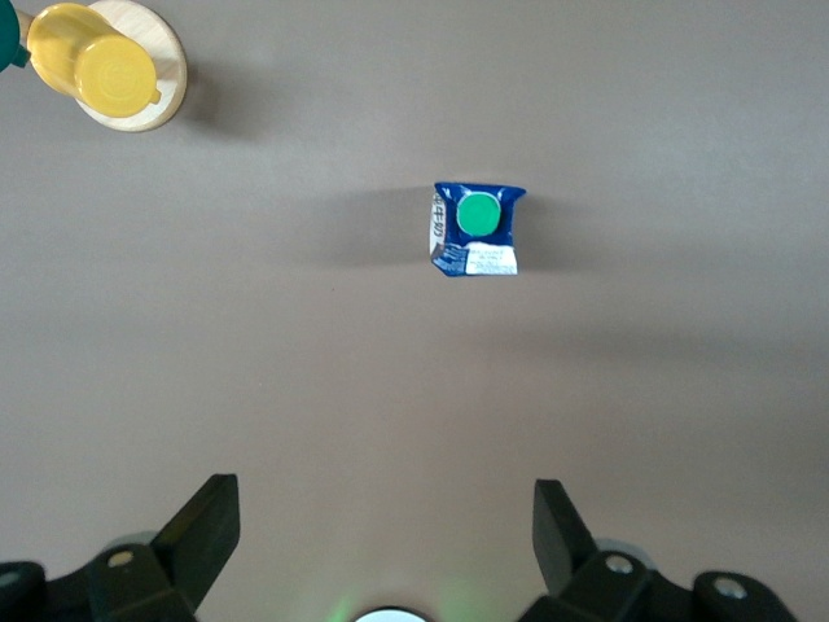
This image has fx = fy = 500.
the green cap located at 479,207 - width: 3.2 centimeters
